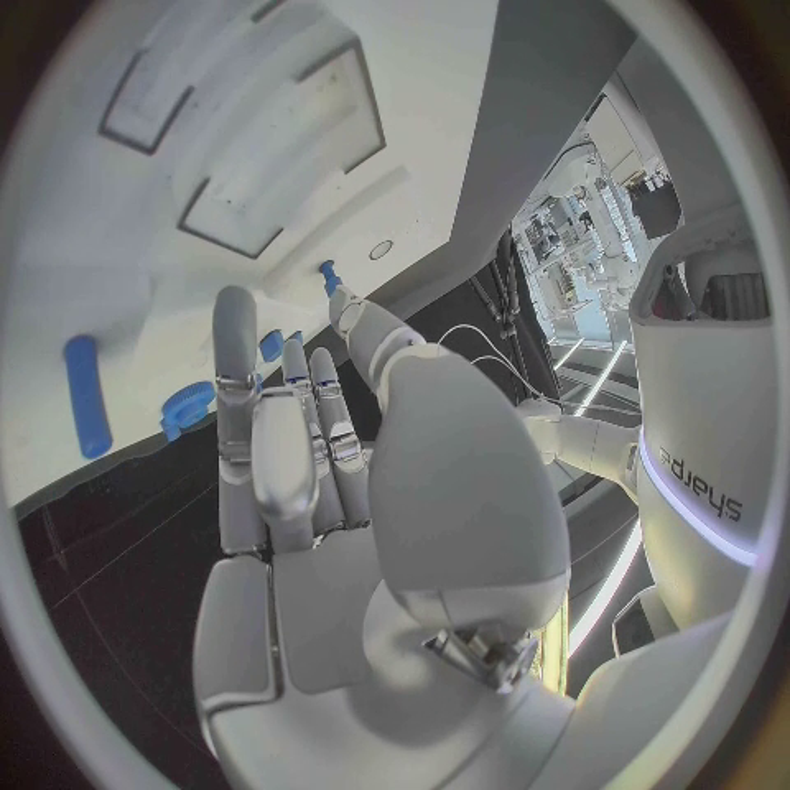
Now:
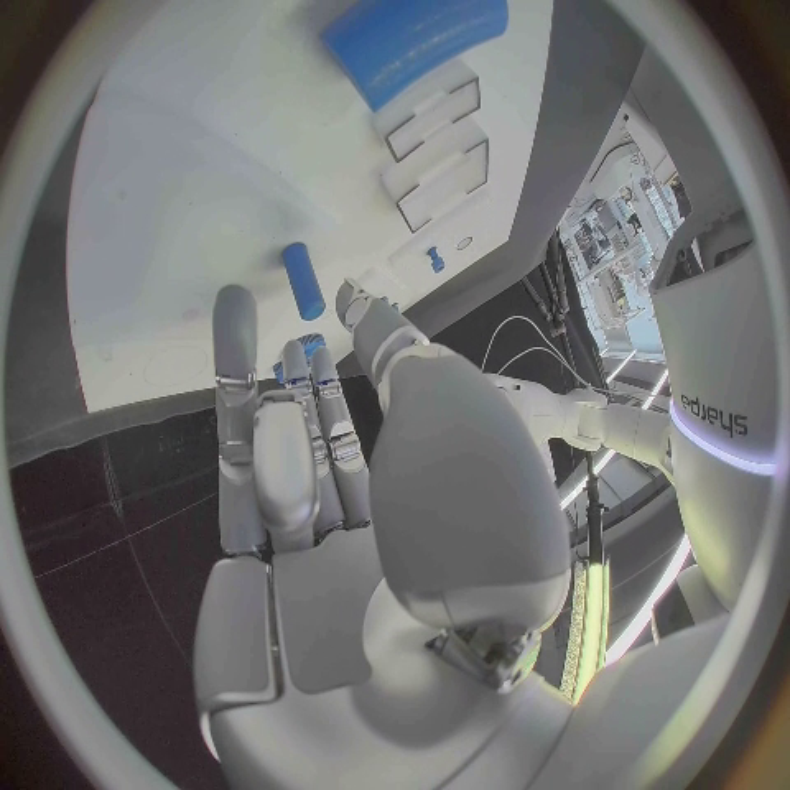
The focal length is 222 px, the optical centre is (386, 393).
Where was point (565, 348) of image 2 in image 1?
[515, 351]
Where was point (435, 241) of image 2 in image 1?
[329, 252]
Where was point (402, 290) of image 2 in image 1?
[303, 315]
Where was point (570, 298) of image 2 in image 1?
[520, 295]
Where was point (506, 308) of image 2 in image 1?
[452, 310]
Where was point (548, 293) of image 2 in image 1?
[499, 293]
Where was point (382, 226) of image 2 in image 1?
[222, 251]
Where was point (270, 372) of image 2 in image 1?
[164, 424]
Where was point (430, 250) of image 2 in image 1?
[323, 266]
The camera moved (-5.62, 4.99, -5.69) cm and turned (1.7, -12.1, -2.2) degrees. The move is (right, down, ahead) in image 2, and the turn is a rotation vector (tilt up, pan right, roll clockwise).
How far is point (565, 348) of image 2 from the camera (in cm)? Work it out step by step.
In image 1: (515, 351)
Lens distortion: too large to triangulate
Depth: about 60.6 cm
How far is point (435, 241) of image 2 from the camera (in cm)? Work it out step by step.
In image 1: (329, 252)
Lens distortion: too large to triangulate
Depth: about 20.1 cm
